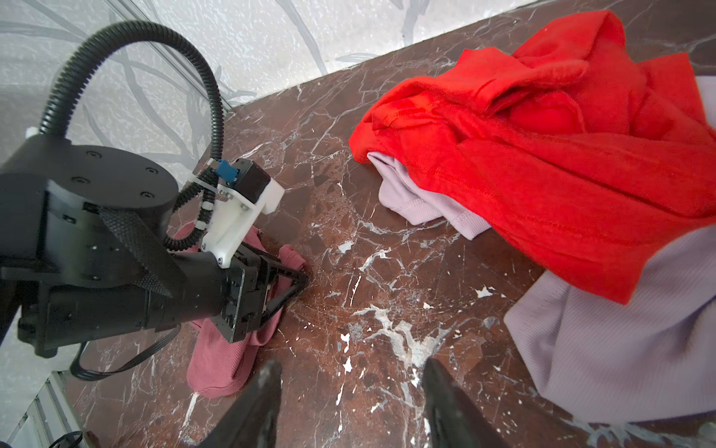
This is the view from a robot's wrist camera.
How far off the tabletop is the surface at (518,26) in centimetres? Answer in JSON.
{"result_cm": 0.0}

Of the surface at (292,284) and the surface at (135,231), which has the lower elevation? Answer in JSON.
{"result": "surface at (292,284)"}

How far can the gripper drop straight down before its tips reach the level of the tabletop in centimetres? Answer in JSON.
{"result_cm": 15.2}

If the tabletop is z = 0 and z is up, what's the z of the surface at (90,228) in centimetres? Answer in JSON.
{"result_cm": 21.0}

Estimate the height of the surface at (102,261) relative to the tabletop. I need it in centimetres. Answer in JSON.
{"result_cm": 19.6}

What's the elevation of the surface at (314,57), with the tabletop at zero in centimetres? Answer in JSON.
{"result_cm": 2.2}

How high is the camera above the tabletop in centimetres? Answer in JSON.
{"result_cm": 24.6}

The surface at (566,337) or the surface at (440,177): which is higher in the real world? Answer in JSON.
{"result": "surface at (440,177)"}

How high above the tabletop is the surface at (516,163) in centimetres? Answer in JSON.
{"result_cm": 9.0}

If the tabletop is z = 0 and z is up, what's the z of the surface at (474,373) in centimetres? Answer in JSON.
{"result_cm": 0.0}

